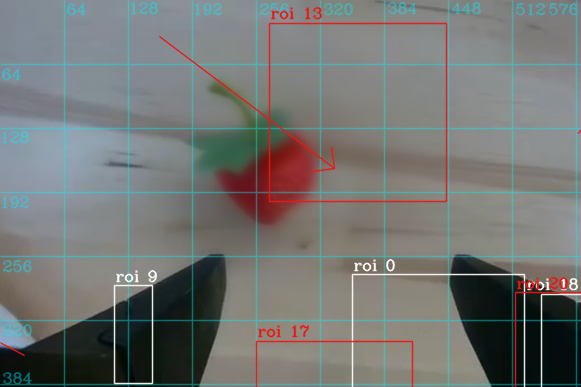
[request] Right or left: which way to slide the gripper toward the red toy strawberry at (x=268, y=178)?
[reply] Left
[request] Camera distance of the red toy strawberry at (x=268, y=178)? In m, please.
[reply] 0.120 m
